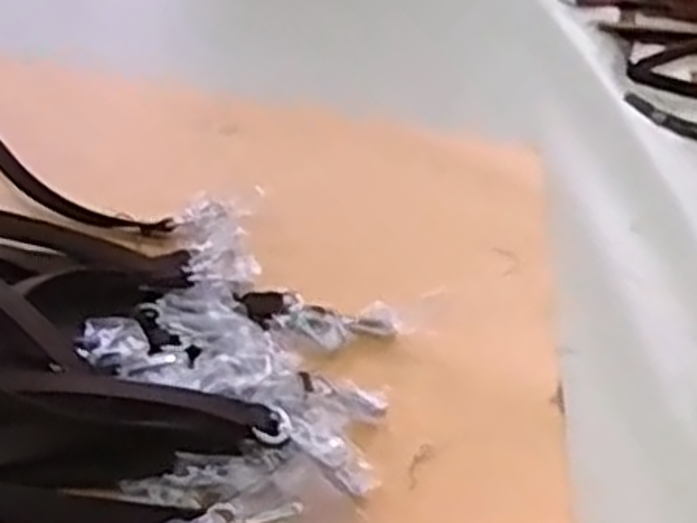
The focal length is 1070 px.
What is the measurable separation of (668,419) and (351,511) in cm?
23.5

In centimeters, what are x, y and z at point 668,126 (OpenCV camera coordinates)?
(27.6, -11.5, 96.6)

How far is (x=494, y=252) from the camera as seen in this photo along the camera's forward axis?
783mm

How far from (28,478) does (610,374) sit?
1.248 ft

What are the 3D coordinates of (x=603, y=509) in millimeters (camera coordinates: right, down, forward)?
(149, 147, 634)

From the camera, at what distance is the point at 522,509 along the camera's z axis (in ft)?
2.01

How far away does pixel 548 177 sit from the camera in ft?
2.75

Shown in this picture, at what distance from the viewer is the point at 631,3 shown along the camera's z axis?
1.12 m

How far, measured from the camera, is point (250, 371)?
2.038ft

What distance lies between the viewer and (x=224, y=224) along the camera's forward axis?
75.2 centimetres

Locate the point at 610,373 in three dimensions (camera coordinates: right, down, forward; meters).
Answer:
(0.172, 0.075, 0.716)

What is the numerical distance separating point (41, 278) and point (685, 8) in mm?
745

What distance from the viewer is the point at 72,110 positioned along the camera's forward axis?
2.809 feet

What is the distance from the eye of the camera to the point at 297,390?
2.058 feet

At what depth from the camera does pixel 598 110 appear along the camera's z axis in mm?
1000
